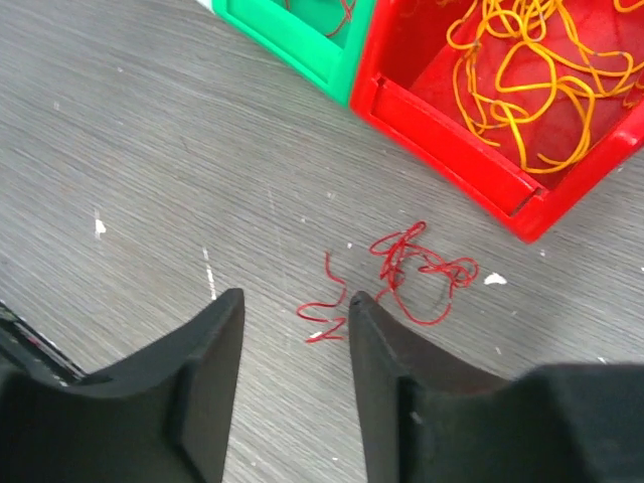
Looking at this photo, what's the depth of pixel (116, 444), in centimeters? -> approx. 5.2cm
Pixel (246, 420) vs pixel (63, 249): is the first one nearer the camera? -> yes
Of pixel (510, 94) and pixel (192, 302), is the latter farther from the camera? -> yes
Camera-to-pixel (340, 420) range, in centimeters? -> approx. 25.3cm
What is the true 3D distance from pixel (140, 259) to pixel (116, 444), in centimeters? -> approx. 28.1cm
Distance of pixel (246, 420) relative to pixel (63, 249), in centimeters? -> approx. 20.2cm
